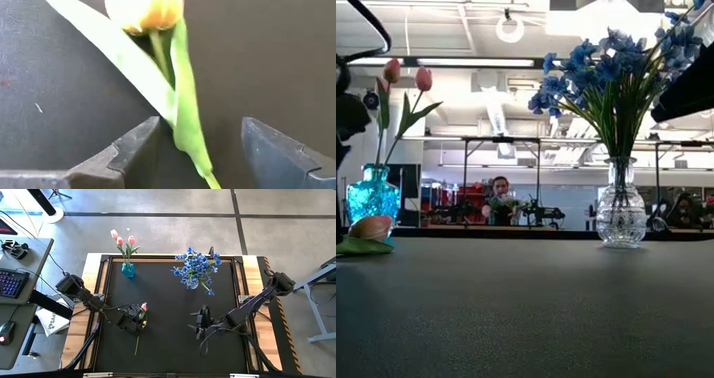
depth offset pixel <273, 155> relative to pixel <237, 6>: -6 cm
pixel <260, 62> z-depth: 13 cm
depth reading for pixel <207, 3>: 13 cm
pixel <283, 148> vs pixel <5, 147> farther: pixel <5, 147>
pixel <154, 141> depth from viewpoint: 9 cm
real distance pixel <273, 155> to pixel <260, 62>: 7 cm
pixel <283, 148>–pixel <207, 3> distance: 9 cm
